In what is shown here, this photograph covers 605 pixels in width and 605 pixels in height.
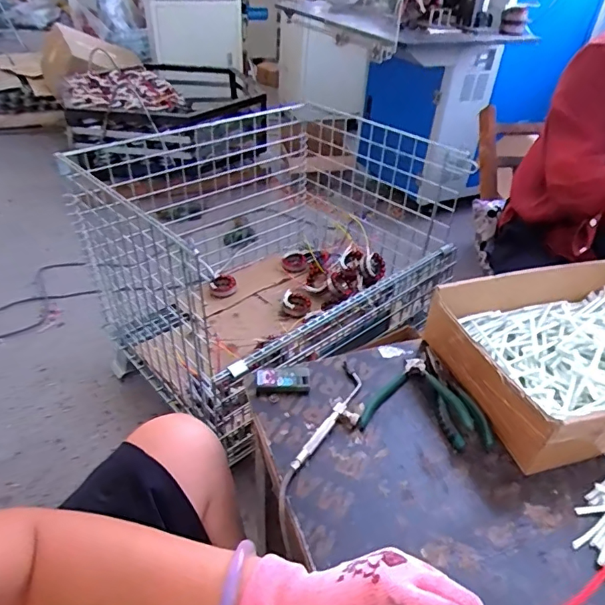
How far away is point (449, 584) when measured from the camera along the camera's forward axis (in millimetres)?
265

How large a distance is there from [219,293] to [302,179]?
508 mm

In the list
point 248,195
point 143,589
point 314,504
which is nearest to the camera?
point 143,589

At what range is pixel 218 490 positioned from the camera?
1.818ft

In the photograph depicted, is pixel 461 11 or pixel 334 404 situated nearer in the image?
pixel 334 404

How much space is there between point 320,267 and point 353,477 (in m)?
1.105

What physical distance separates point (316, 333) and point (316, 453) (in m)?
0.534

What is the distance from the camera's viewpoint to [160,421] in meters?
0.569

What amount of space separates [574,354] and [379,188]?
910mm

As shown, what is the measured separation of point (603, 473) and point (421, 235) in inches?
37.05

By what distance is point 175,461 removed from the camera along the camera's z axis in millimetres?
550

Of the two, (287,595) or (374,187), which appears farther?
(374,187)

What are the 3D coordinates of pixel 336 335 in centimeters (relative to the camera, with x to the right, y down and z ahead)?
(7.8, 7.7, 111.7)

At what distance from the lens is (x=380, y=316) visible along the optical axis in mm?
1226

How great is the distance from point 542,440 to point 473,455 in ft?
0.265

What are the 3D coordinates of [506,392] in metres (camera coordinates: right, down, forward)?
(0.220, 0.097, 0.518)

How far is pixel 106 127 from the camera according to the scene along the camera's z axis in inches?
88.80

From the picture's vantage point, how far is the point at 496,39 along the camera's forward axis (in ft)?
5.403

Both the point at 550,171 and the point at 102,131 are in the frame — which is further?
the point at 102,131

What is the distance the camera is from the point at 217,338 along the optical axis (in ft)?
4.226

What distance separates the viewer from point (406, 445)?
1.806 feet

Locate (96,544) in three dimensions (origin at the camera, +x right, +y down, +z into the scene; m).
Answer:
(-0.145, 0.170, 0.338)

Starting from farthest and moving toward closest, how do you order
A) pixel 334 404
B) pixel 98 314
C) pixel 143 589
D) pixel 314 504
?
1. pixel 98 314
2. pixel 334 404
3. pixel 314 504
4. pixel 143 589
